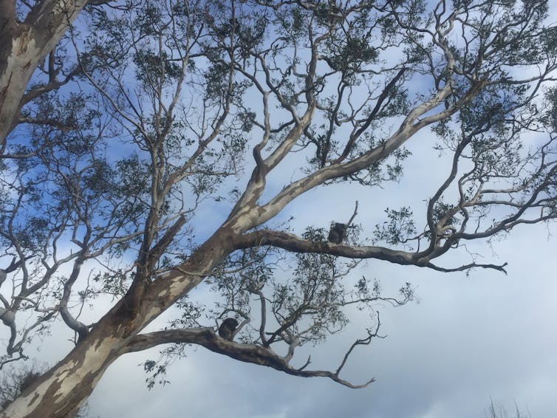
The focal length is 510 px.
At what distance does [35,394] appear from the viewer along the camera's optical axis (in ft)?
16.9

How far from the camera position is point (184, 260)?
7.02 metres

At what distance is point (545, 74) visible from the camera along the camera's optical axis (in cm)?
998

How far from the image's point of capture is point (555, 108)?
33.1ft

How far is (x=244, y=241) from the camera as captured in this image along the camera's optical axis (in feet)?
22.8

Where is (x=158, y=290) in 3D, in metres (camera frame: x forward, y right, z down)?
(6.07, -1.43, 0.97)

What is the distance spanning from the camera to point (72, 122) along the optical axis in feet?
32.2

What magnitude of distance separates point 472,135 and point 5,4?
641cm

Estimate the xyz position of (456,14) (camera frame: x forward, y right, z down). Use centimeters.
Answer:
(1123, 393, -429)

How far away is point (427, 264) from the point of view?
773 centimetres

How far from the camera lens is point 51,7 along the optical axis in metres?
6.33

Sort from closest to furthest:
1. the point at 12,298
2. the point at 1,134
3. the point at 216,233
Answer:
the point at 1,134, the point at 216,233, the point at 12,298

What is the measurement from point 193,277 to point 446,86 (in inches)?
268

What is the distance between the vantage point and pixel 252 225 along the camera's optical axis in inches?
286

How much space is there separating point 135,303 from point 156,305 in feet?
1.04

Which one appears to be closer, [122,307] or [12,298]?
[122,307]

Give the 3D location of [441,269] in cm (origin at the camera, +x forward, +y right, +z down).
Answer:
(792, 253, 95)

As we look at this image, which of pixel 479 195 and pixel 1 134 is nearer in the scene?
pixel 1 134

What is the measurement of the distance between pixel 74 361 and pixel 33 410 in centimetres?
60

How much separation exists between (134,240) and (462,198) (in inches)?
222

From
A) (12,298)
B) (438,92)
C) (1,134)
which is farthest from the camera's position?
(438,92)

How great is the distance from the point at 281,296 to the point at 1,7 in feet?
18.1
